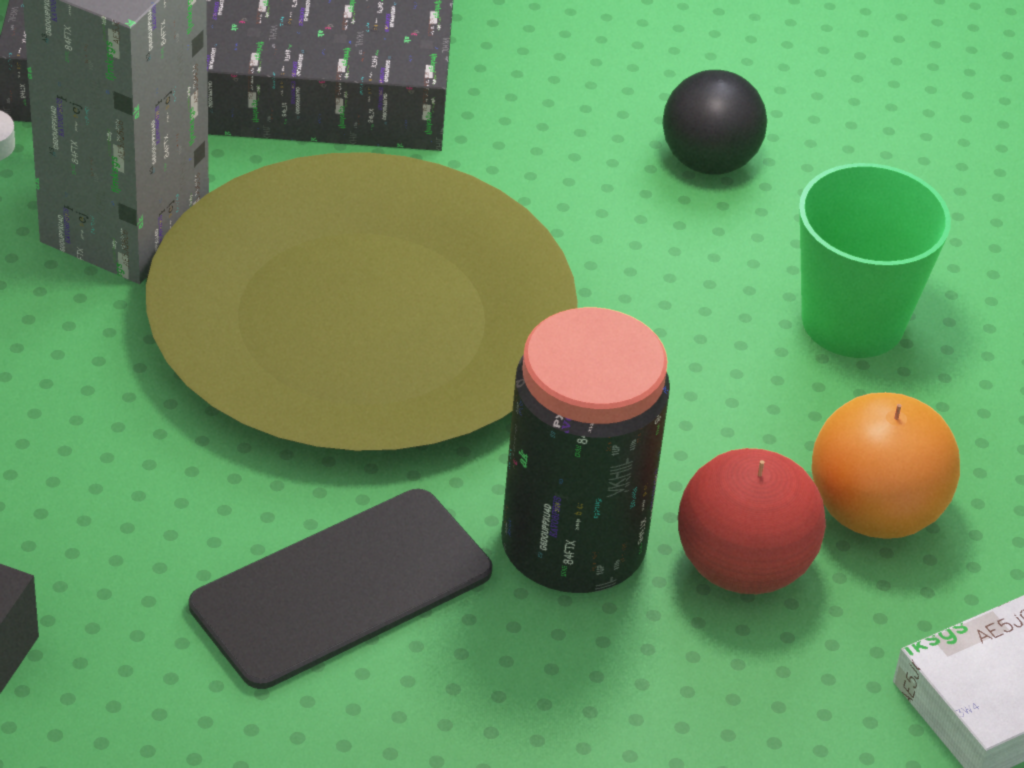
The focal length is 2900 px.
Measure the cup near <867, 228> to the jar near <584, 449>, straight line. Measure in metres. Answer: 0.33
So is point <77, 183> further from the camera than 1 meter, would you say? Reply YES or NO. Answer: YES
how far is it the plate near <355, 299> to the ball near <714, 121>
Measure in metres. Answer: 0.26
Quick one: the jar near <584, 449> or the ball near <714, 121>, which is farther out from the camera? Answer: ball
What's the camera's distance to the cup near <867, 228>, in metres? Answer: 1.77
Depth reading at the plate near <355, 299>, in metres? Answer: 1.76
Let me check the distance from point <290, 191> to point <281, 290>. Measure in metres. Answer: 0.08
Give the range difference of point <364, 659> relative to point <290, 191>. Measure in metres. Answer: -0.24
